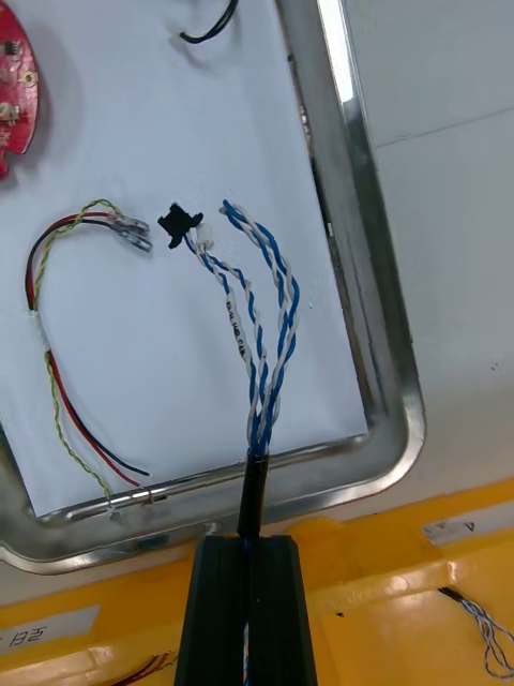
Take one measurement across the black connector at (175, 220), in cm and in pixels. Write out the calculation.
Actual span: about 1.4 cm
Edges: (168, 213), (187, 232)
Span in the image = sqrt((187 - 168)^2 + (232 - 213)^2) = 27 px
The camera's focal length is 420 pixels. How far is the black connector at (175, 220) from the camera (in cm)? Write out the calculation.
Distance = focal length * actual span / span in the image = 420 * 1.4 / 27 = 21.8 cm
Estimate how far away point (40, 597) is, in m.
0.284
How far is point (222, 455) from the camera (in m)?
0.258
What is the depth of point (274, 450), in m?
0.257
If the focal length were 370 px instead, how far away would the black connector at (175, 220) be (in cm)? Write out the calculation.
Distance = focal length * actual span / span in the image = 370 * 1.4 / 27 = 19.2 cm
